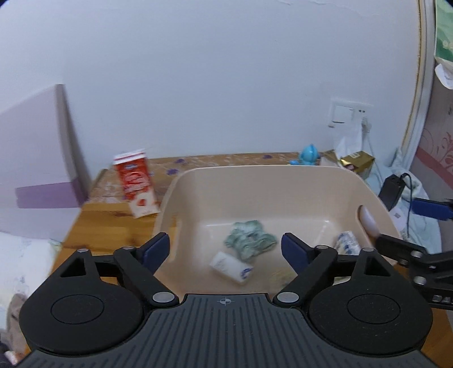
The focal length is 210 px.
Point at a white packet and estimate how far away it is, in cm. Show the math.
Position in the image: (231, 266)
Edges: (225, 277), (236, 257)
Size in pixels = √((236 − 225)² + (277 − 257)²) = 23 px
Real size ≈ 3.3 cm
Distance from the camera = focal length × real size / size in pixels = 210 × 3.3 / 23 = 30.1 cm
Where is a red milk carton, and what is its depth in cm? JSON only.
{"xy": [136, 183], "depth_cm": 35.9}
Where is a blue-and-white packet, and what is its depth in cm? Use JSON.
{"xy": [347, 243], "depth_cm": 27.8}
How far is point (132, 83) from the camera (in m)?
0.464
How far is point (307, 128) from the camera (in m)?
0.570
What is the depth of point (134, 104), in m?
0.499
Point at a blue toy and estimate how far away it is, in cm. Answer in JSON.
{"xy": [309, 154], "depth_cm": 50.1}
